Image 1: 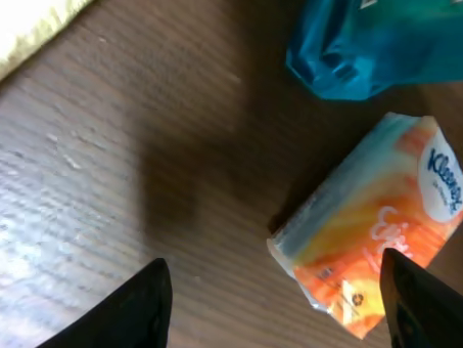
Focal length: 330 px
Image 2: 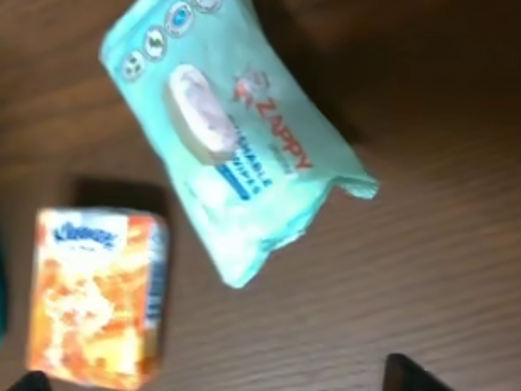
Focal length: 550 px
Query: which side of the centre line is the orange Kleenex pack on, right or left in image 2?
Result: left
